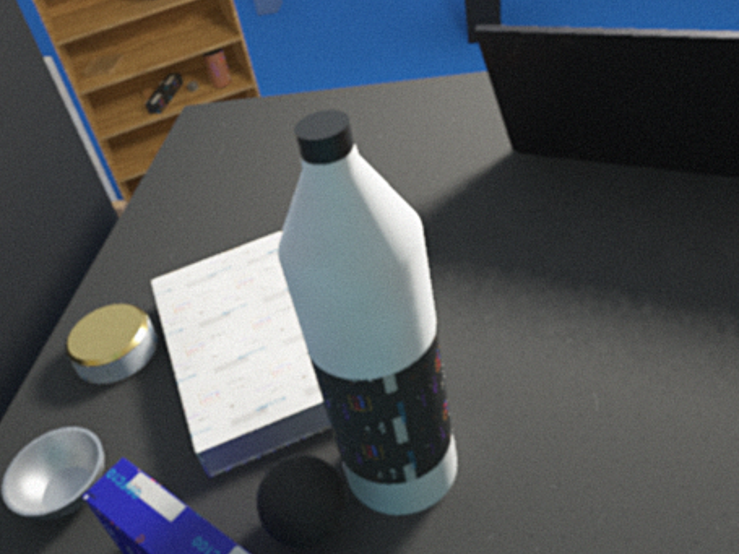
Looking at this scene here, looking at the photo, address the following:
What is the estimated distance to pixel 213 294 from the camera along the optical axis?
74.5 cm

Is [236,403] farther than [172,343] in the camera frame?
No

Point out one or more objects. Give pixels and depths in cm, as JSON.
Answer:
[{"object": "bottle", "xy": [367, 322], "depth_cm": 43.8}, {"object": "laptop", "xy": [671, 98], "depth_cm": 72.4}, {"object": "book", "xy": [239, 356], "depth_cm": 67.3}]

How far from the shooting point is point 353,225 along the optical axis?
412 mm

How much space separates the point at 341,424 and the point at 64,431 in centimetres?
28.2

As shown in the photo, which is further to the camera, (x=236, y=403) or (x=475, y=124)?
(x=475, y=124)

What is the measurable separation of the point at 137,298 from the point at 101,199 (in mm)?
541

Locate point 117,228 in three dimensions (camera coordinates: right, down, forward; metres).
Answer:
(-0.317, -0.061, 0.931)

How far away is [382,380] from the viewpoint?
47.1 centimetres

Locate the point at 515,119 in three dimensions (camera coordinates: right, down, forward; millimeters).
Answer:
(160, -173, 842)

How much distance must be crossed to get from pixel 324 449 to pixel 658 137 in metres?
0.464

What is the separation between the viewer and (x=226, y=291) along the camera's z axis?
0.745m

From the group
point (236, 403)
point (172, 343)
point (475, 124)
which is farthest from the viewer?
point (475, 124)

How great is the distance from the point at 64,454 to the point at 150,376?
11.0 cm

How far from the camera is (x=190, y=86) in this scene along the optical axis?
2460mm

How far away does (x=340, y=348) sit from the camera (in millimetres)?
454

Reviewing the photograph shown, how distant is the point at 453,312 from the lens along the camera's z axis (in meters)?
0.722

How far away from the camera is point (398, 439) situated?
0.511m
